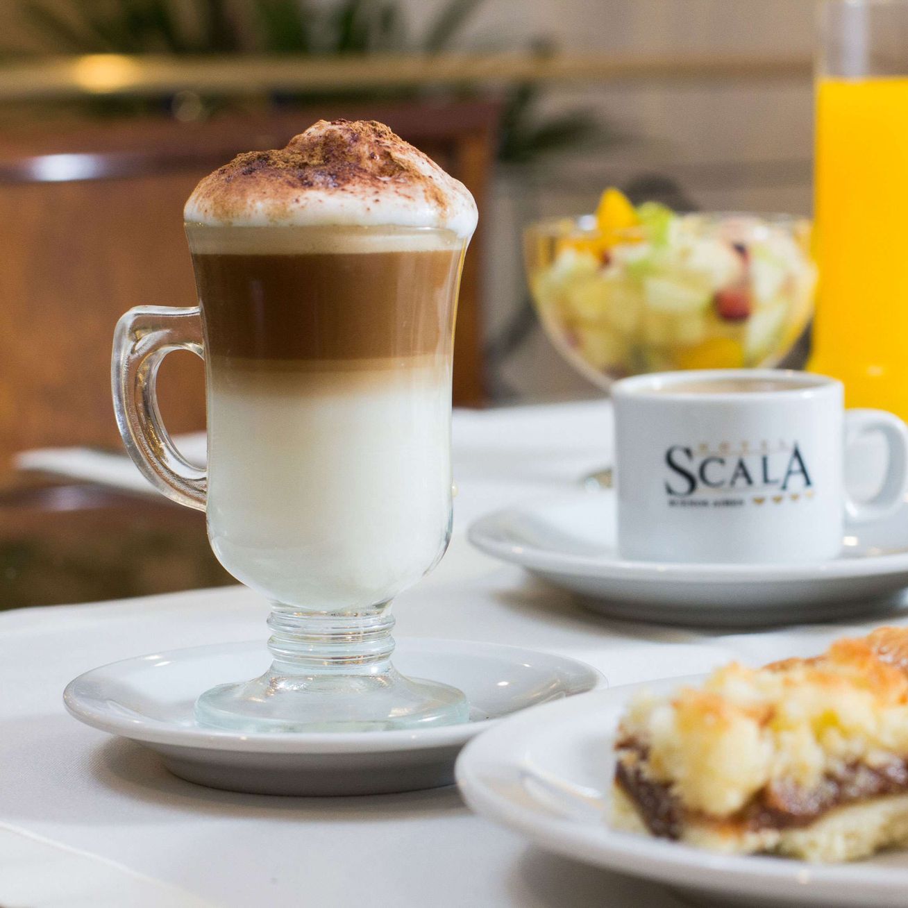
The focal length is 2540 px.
What is the distance between the glass fruit salad bowl at (x=670, y=288) and the crumb-topped pastry at (x=788, y=760), measured point to point? No need to be exact.
roughly 0.60 m
Looking at this picture, how long is the glass fruit salad bowl? No need to be exact.
Probably 0.13 m.
i need the depth for the glass fruit salad bowl
No need to be exact.
Looks like 1.11 m.
